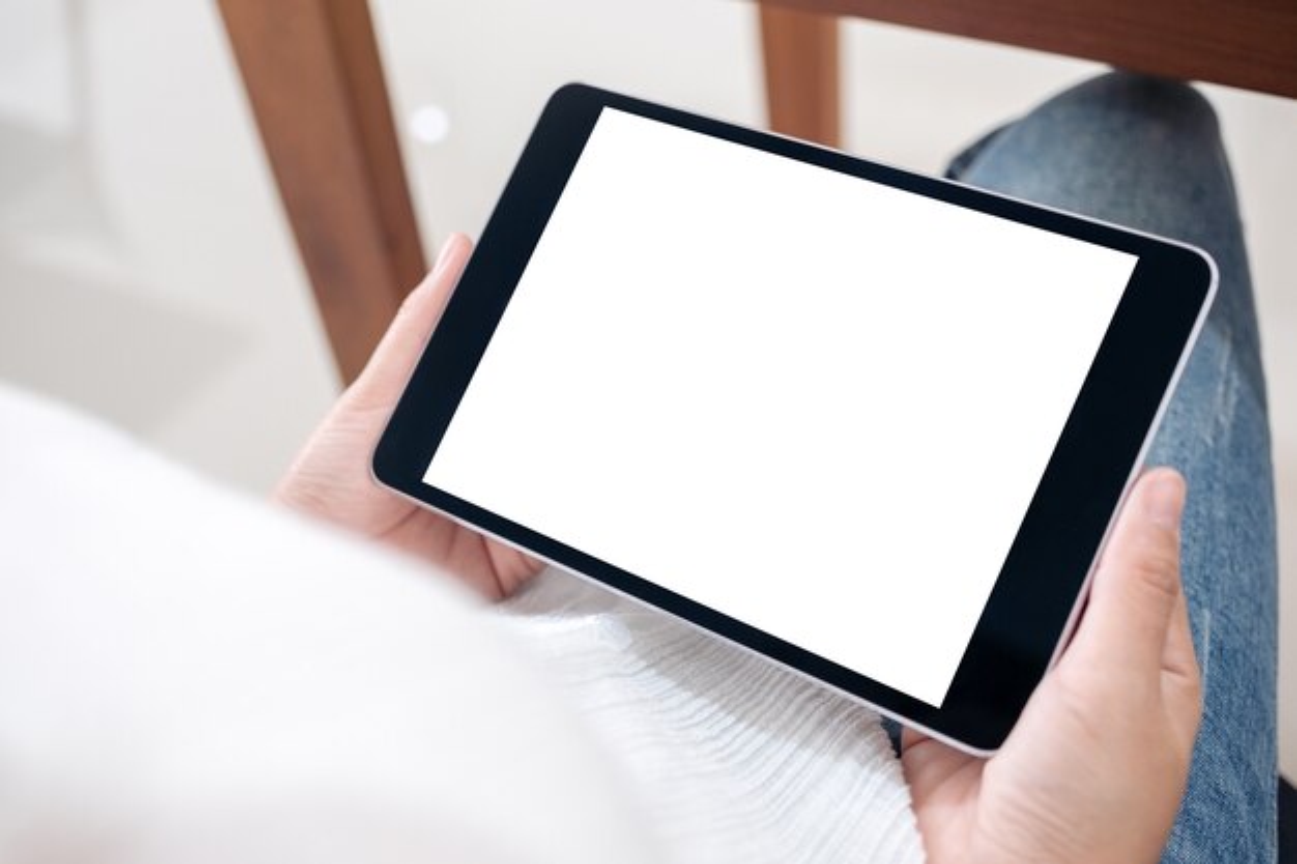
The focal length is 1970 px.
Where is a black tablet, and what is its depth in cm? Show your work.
Pixel: (802, 396)
Endpoints: (448, 309), (1132, 477)
Span in the image = √((1132 − 448)² + (477 − 309)²) = 704 px
Physical span ≈ 19.5 cm
Depth = focal length × physical span ÷ span in the image = 1970 × 19.5 ÷ 704 = 54.6 cm
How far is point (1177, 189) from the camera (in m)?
0.72
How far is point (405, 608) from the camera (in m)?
0.34
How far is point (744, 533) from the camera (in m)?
0.55
